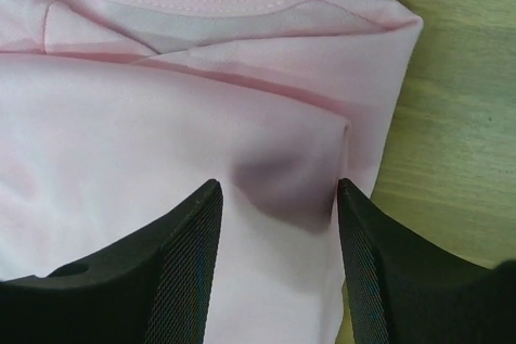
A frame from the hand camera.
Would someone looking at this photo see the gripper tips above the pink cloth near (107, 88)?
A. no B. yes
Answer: A
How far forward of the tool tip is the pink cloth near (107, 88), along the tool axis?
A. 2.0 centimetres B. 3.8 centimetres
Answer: B
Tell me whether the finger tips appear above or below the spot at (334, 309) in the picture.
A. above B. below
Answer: A
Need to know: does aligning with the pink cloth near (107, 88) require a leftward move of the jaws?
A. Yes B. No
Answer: A
